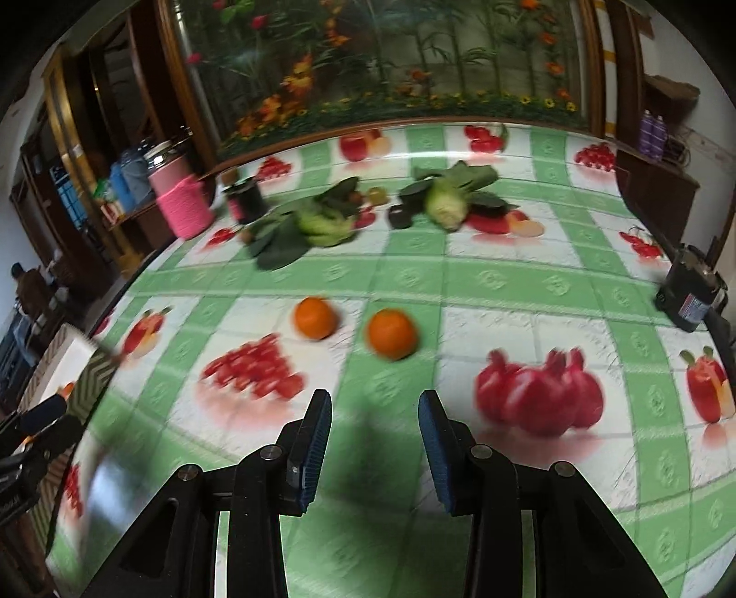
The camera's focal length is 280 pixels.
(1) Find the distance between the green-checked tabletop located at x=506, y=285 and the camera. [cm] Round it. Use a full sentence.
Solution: From the lens, the green-checked tabletop located at x=506, y=285 is about 21 centimetres away.
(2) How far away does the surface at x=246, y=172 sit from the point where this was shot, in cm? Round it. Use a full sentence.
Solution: From the viewpoint of this photo, the surface at x=246, y=172 is 48 centimetres away.
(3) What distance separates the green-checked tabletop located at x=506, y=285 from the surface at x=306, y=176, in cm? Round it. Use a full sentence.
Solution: A string stretched from the green-checked tabletop located at x=506, y=285 to the surface at x=306, y=176 would measure 40 centimetres.
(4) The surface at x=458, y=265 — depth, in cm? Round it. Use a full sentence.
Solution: Looking through the camera, the surface at x=458, y=265 is about 23 centimetres away.
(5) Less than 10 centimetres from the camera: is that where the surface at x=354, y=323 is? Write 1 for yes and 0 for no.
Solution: 0
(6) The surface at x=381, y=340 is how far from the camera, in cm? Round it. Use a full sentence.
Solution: In camera coordinates, the surface at x=381, y=340 has a depth of 16 centimetres.
